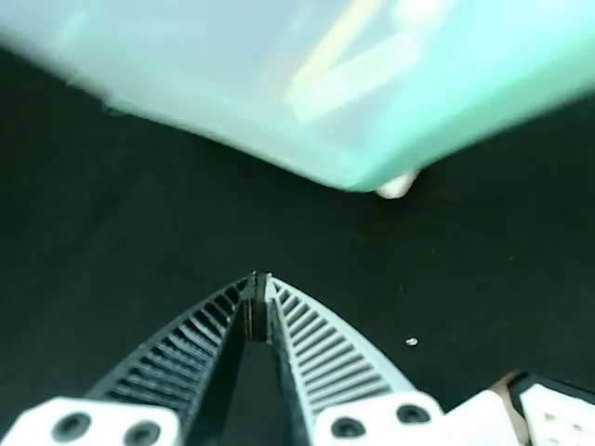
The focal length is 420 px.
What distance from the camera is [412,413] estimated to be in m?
0.077

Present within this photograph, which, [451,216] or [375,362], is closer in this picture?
[375,362]

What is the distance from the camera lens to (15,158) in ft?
0.923

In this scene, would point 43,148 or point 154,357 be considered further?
point 43,148

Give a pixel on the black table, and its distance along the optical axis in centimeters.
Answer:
(112, 233), 25.6 centimeters

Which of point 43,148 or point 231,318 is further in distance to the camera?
point 43,148

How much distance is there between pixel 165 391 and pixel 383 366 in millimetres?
46

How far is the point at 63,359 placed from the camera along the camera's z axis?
0.277 meters

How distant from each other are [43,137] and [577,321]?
0.312 meters

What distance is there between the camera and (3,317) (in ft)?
0.958

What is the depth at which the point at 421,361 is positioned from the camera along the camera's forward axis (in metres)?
0.197

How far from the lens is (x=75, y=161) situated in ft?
0.864

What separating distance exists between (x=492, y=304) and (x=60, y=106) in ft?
0.890

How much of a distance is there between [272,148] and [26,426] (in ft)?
0.547

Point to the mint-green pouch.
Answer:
(390, 84)

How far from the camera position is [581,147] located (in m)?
0.169

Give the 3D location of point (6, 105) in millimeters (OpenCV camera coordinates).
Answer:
(-196, -80, 283)

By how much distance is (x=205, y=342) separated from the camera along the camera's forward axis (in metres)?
0.103

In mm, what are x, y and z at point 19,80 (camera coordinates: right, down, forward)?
(-184, -95, 278)
